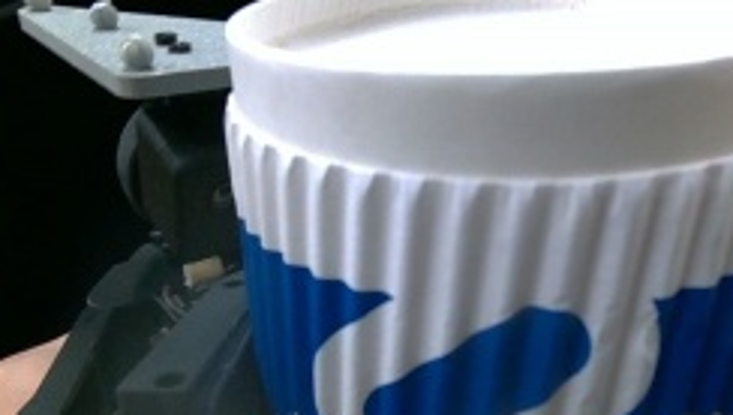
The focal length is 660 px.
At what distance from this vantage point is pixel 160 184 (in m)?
0.146

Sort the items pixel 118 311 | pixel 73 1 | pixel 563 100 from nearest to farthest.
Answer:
pixel 563 100 → pixel 118 311 → pixel 73 1

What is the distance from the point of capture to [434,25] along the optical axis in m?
0.083

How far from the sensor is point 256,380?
76mm

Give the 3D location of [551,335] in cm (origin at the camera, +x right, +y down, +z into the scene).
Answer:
(1.5, 1.1, 5.2)

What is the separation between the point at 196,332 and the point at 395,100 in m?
0.041

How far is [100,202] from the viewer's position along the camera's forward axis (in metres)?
1.136

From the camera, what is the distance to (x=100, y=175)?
1127mm

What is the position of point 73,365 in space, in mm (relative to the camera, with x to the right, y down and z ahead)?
(-56, 31, 133)

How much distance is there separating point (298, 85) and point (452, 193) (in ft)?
0.051

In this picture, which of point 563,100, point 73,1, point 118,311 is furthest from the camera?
point 73,1

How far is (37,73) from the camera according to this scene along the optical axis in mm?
1085

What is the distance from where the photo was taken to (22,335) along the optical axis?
1.145 m

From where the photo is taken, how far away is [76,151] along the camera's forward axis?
1.104 m

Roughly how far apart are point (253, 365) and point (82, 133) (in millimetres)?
1124

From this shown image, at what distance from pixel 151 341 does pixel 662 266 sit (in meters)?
0.123

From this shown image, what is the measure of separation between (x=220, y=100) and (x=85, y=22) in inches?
1.55

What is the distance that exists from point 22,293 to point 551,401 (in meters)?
1.225

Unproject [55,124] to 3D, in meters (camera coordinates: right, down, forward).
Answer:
(-0.474, -0.124, 1.094)

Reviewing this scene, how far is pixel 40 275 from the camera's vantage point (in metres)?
1.141

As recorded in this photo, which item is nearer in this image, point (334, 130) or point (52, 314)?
point (334, 130)

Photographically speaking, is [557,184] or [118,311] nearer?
[557,184]
